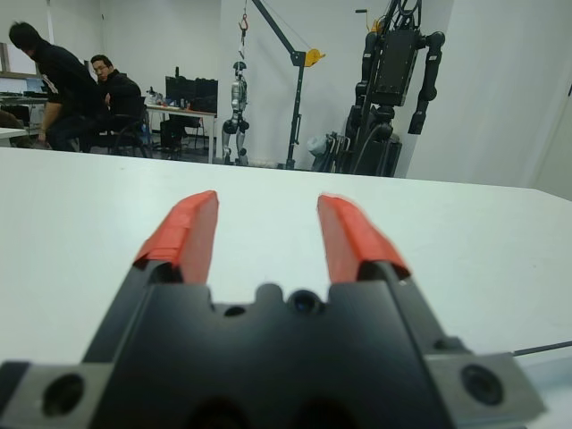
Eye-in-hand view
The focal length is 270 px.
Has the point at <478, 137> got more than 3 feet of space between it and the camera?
Yes
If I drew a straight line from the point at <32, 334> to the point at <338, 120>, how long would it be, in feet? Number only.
9.2
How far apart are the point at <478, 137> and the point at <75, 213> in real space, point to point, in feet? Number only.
8.4
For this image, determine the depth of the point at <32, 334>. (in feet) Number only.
0.5
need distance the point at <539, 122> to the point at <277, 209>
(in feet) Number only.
8.6
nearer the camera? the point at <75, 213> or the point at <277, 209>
point at <75, 213>
